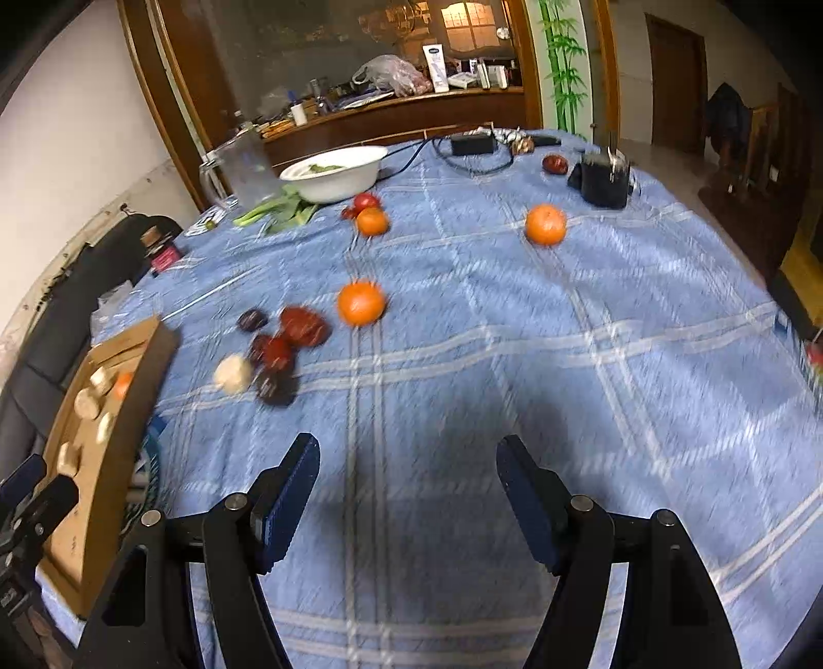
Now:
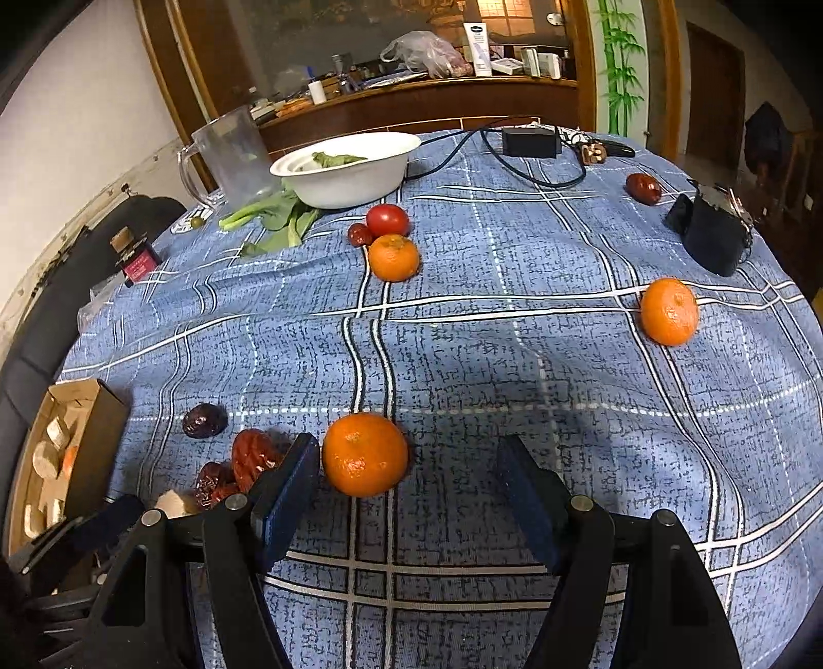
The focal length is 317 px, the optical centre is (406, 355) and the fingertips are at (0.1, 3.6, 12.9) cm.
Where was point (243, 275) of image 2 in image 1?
[269, 244]
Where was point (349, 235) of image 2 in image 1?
[342, 215]
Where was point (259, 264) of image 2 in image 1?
[281, 236]
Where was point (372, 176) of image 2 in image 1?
[354, 178]
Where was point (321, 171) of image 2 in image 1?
[317, 175]
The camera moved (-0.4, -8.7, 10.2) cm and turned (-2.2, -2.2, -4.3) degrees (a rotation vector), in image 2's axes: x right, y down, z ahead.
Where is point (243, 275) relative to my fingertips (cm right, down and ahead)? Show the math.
Same point in image 1: (269, 244)
Lens distortion: too large to triangulate
Depth by eye ≈ 22.4 cm
Right of the camera ≈ -13.1 cm
Down from the camera ≈ -6.4 cm
Offset = (right, down, depth) - fingertips = (-13.1, -6.4, 22.4) - (0.1, 3.6, 12.9) = (-13.2, -10.0, 9.5) cm
If I closed now, would that point be between the fingertips? no
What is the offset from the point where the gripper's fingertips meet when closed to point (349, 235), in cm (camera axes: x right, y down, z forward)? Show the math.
Same point in image 1: (342, 215)
Lens distortion: too large to triangulate
Depth by eye ≈ 22.6 cm
Right of the camera ≈ -4.3 cm
Down from the camera ≈ -9.1 cm
Offset = (right, down, depth) - fingertips = (-4.3, -9.1, 22.6) - (0.1, 3.6, 12.9) = (-4.4, -12.7, 9.7) cm
If I closed now, would that point be between the fingertips? no
